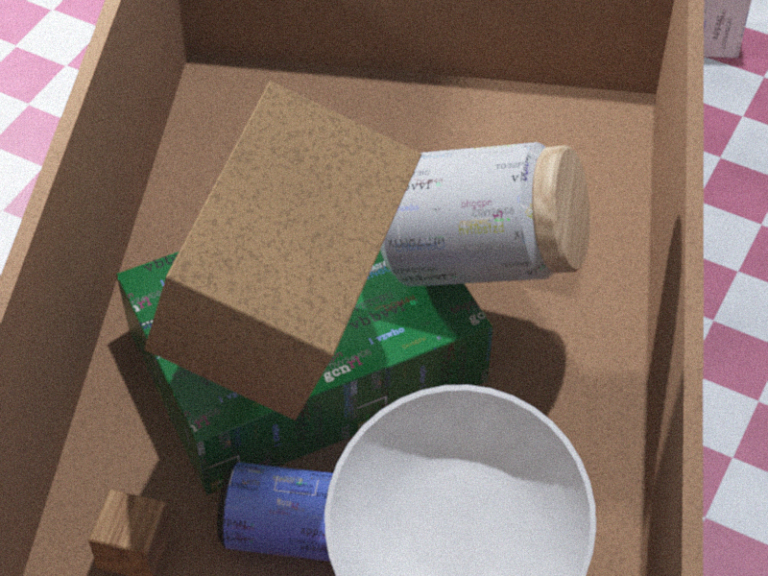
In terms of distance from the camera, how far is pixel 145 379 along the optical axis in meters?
1.01

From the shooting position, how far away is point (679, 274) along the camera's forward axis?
884 mm

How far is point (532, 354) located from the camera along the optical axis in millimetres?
1024

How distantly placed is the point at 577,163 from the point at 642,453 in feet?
0.65

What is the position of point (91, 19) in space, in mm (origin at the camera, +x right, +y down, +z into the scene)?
(-245, -225, 1246)

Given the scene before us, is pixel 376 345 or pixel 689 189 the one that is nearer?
pixel 689 189

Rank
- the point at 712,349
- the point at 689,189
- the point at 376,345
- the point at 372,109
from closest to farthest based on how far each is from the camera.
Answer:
the point at 689,189 < the point at 376,345 < the point at 712,349 < the point at 372,109

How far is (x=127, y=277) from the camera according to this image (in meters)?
0.99

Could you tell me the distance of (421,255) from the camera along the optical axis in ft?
3.02

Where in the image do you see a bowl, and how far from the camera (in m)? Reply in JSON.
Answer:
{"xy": [460, 492], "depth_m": 0.882}

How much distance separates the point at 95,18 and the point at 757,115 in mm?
549

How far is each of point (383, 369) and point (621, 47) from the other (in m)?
0.37

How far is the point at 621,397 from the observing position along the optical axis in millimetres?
1001

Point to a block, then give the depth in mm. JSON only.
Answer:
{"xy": [131, 534], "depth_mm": 896}

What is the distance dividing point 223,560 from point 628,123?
479 mm

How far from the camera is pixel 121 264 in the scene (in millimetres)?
1075

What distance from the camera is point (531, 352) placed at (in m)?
1.02

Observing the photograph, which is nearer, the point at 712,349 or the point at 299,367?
the point at 299,367

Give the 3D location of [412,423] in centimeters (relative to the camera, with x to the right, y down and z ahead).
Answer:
(1.7, 8.0, 87.2)
